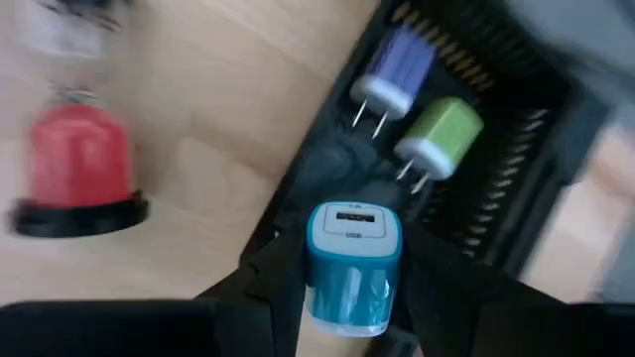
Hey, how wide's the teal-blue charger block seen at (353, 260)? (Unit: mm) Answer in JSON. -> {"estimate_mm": 25}
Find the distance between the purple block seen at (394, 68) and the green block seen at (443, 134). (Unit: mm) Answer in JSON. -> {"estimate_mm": 46}
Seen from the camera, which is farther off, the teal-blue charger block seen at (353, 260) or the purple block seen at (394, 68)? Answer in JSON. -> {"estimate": "purple block"}
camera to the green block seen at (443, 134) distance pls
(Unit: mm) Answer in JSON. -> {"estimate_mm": 175}
